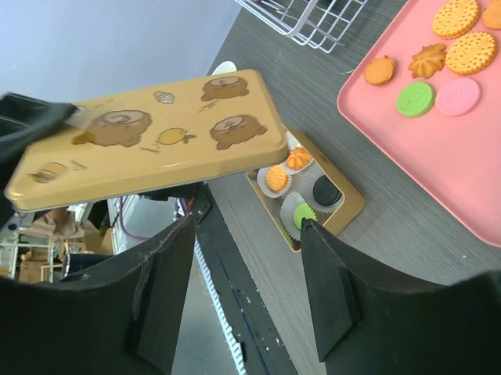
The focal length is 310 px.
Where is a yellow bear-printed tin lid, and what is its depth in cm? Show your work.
Location: (178, 133)
Edges: (19, 165), (277, 113)
Size in pixels = √((277 - 19)² + (165 - 113)²) = 263 px
Physical size ≈ 18.4 cm
Depth = focal length × physical size / size in pixels = 310 × 18.4 / 263 = 21.7 cm
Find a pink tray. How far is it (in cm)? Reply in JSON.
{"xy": [449, 154], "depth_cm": 34.9}
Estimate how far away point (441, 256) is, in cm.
34.0
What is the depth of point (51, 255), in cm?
349.7
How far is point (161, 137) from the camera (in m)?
0.216
